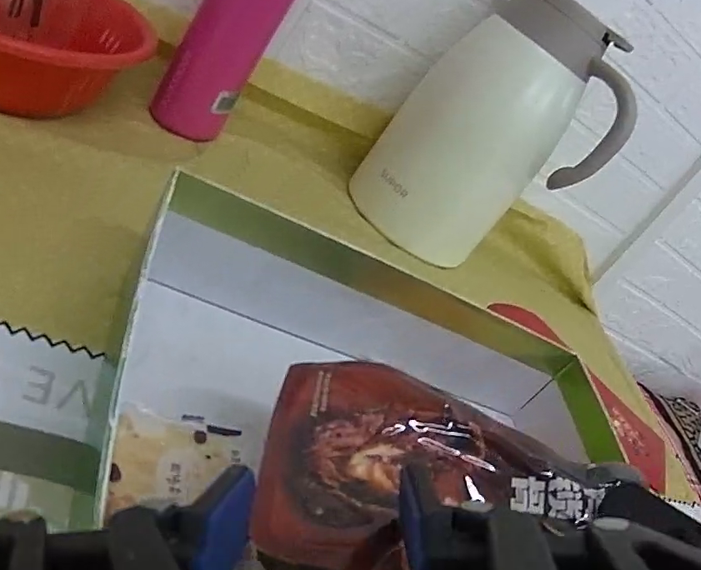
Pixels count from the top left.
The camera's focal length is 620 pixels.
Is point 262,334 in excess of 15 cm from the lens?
Yes
